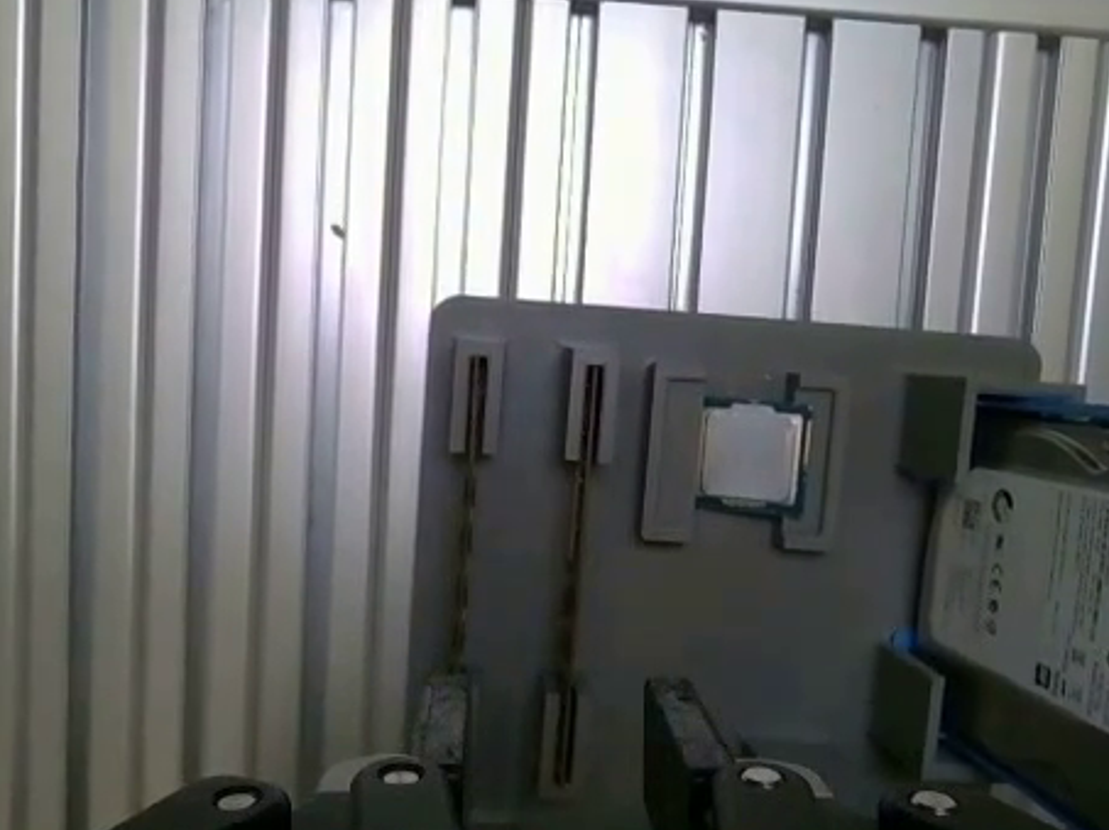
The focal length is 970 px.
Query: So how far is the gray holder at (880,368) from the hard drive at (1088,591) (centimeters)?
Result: ~10.2 centimeters
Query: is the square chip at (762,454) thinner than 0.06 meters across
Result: yes
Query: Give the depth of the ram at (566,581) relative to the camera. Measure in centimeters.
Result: ~32.5 centimeters
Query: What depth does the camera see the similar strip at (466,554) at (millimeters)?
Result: ~322 millimeters
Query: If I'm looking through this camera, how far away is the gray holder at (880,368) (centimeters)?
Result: ~32.3 centimeters
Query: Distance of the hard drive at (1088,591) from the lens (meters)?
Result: ~0.246 meters
